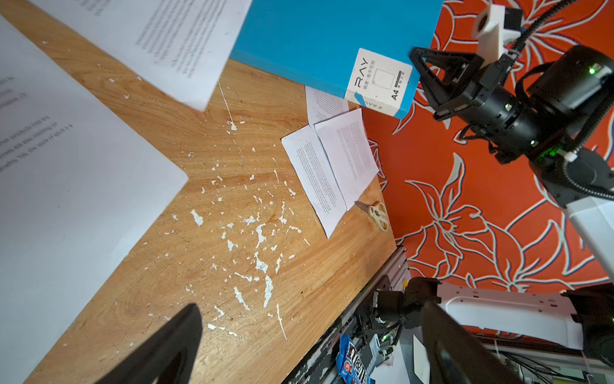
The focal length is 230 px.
| 3D dist the cover at pixel column 331, row 28 to pixel column 501, row 20 | 225 mm |
| sensor-to-pixel column 279, row 102 distance | 434 mm |
| camera depth of the cover at pixel column 331, row 28 | 326 mm |
| 3D dist pixel column 98, row 224 to pixel column 317, row 14 | 361 mm |
